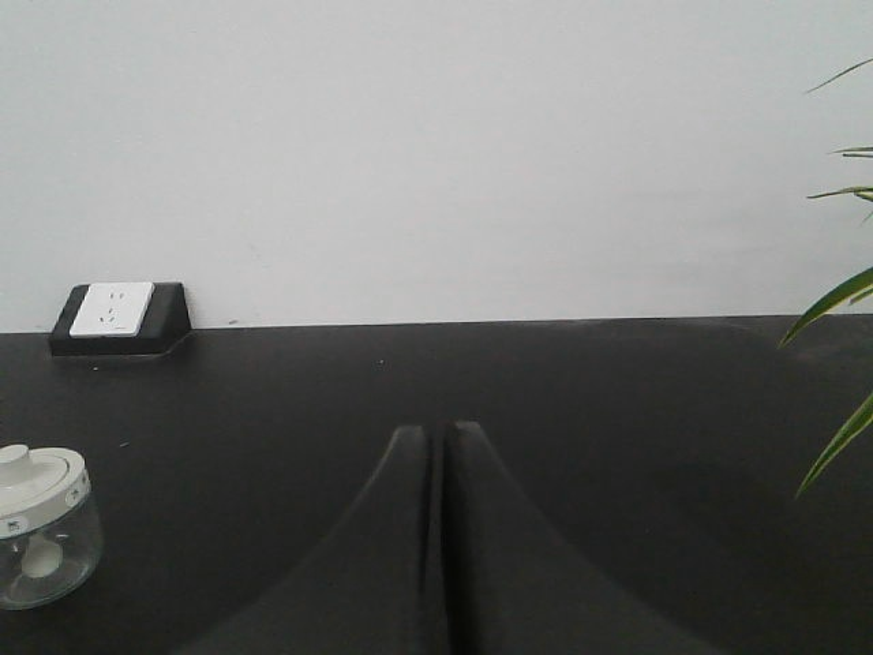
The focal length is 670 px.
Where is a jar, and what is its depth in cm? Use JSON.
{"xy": [49, 521], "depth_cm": 42.3}
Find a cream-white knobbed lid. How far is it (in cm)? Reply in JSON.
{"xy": [44, 481], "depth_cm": 43.6}
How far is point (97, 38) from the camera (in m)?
0.806
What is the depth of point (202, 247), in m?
0.893
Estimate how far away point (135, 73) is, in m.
0.819
